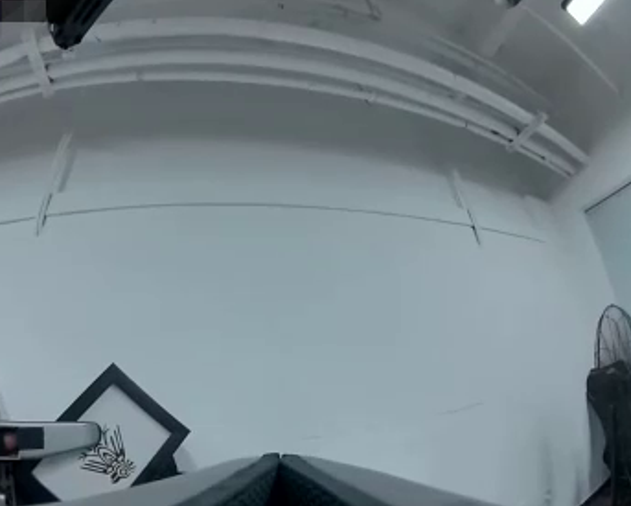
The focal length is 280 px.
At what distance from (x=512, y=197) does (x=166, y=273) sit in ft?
7.860

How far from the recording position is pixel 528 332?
1461mm

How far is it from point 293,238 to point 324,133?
0.791m

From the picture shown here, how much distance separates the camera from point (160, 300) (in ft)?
3.275

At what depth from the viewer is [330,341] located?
43.49 inches

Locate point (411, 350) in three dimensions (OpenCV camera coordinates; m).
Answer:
(0.442, 0.424, 1.184)

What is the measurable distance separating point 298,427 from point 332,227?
91.6 centimetres

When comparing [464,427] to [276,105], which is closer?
[464,427]

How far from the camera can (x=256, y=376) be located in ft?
3.154

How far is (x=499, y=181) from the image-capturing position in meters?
2.054

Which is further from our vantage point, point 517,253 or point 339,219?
point 517,253

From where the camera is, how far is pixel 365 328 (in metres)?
1.174

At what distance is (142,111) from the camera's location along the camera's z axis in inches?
57.76

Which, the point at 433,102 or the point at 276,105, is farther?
the point at 276,105

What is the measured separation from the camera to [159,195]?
3.994 ft

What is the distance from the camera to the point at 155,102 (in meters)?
1.525

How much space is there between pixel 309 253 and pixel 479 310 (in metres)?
0.970

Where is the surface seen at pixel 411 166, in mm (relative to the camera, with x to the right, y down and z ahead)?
(601, -556, 1774)

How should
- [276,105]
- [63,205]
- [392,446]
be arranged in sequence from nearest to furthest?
[392,446] < [63,205] < [276,105]

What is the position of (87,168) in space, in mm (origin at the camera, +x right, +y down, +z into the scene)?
(-1158, -510, 1202)

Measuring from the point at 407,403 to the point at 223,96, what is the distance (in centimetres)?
198.8

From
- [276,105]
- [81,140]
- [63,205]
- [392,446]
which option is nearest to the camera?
[392,446]

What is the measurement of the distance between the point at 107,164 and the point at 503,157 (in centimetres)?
288.7
